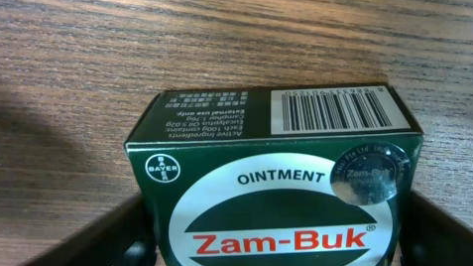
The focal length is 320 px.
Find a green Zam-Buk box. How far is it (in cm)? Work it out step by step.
Pixel: (275, 167)
Edges: (135, 175), (413, 175)
Span in pixels = 413 - 135 = 278 px
Actual span ≈ 6.3 cm
Distance from the camera = focal length × actual span / span in pixels = 320 × 6.3 / 278 = 7.3 cm
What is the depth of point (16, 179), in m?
0.107
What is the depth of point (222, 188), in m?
0.073
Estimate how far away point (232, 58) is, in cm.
8.5
